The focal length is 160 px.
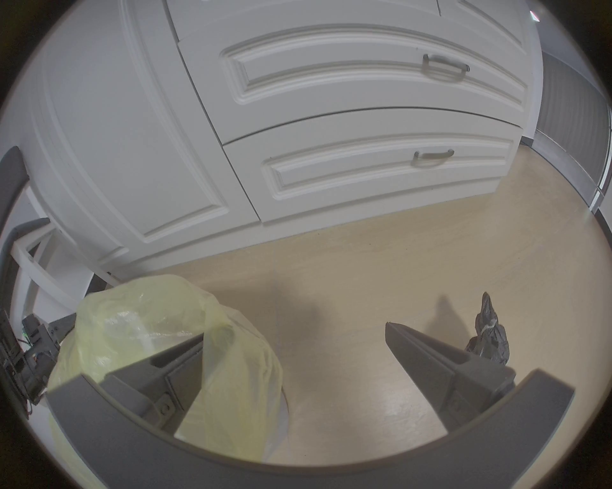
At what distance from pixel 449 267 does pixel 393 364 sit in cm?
23.5

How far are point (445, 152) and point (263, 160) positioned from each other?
15.06 inches

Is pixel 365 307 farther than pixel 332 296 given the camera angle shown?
No

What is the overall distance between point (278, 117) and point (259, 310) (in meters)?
0.352

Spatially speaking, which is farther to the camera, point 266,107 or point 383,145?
point 383,145

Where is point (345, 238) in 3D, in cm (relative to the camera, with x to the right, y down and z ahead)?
(9.6, -1.7, 39.6)

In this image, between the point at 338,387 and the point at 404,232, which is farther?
the point at 404,232

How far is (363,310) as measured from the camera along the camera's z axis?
0.284 m

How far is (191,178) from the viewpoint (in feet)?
0.850

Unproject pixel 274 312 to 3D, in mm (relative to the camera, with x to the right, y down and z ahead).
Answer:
(-62, 135, 318)

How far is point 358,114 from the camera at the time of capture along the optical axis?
0.698 feet

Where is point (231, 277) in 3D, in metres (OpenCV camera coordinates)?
(-0.188, 0.082, 0.393)

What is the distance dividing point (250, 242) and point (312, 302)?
0.766 feet

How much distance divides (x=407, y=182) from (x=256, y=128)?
0.327 meters

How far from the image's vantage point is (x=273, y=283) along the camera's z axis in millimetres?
360

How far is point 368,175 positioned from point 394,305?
10.18 inches

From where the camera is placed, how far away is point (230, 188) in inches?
11.49

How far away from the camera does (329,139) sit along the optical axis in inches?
9.59

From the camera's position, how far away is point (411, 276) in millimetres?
300

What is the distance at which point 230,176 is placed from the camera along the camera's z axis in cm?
27.3

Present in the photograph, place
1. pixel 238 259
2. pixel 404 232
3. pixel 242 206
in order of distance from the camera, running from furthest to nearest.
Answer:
pixel 238 259 > pixel 404 232 > pixel 242 206

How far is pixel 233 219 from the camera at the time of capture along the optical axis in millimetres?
351

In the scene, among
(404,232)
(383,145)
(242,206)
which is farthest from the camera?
(404,232)
